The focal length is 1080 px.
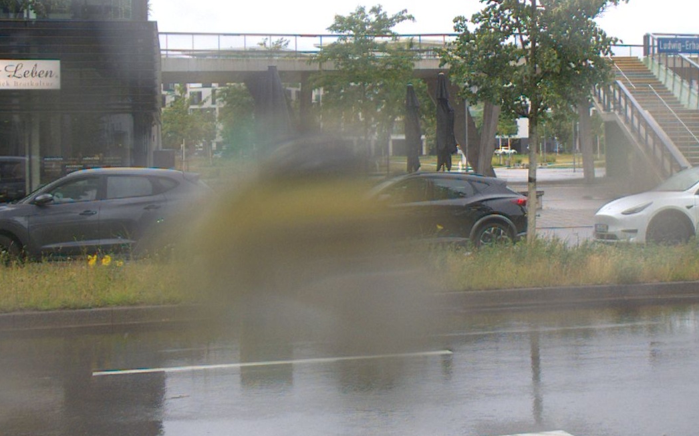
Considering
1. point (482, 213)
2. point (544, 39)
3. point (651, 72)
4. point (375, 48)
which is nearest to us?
point (544, 39)

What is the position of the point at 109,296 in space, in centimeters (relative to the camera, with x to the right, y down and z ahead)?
(-270, 84, 1232)

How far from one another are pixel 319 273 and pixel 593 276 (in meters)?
3.45

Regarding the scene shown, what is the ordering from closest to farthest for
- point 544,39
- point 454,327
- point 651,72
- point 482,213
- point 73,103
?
1. point 454,327
2. point 544,39
3. point 482,213
4. point 73,103
5. point 651,72

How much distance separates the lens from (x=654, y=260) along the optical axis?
46.5 ft

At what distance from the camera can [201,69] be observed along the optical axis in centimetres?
5216

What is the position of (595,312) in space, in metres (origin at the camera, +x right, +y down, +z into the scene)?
(3.00, 1.10, 13.17)

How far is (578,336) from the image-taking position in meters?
13.4

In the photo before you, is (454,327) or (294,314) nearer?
(294,314)

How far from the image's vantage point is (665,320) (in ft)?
44.7

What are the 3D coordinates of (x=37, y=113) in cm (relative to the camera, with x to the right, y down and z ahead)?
(-799, -254, 2772)

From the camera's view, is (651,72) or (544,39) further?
(651,72)

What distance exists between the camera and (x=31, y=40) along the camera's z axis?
90.4 feet

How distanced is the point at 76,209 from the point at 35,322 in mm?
5826

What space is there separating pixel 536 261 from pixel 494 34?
3721mm

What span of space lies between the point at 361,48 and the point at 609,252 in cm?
3140

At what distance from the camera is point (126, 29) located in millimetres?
27927

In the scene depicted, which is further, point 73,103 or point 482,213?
point 73,103

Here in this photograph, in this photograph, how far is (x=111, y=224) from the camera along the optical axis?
1712cm

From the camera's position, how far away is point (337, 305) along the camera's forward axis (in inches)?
483

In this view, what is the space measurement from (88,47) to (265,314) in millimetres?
17667

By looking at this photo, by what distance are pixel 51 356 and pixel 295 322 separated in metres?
3.19

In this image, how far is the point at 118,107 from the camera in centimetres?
2800
